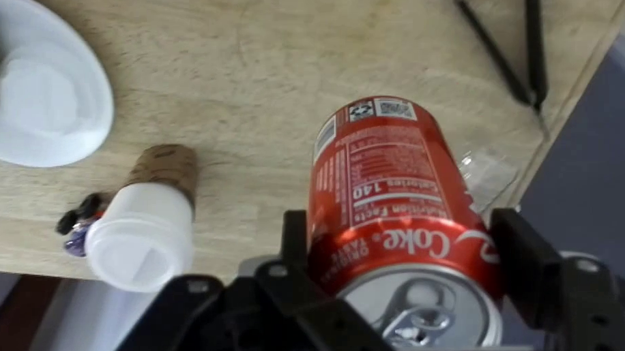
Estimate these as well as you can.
how far is the can at (x=389, y=171) from the white plate at (x=65, y=95) in real life
[a] 9.8 in [b] 13.9 in
[b]

What is the distance between the camera and the point at (x=560, y=103)?
[a] 27.7 in [b] 18.6 in [c] 12.6 in [d] 41.1 in
[b]

How far away from the viewer does the can at (x=389, y=171) sit?
[a] 10.1 in [b] 6.3 in
[b]

How far back from the lens is the white plate at (x=65, y=95)?
[a] 8.2 in [b] 16.5 in [c] 4.1 in
[b]

In this picture, how far from the camera is the point at (x=179, y=185)?
[a] 11.0 in [b] 6.7 in [c] 18.0 in
[c]

What distance separates the point at (x=179, y=185) from the point at (x=70, y=188)?
[a] 4.1 in [b] 6.3 in
[b]

Which is nearer in depth, the point at (x=45, y=166) or the point at (x=225, y=257)?
[a] the point at (x=225, y=257) [b] the point at (x=45, y=166)
[b]

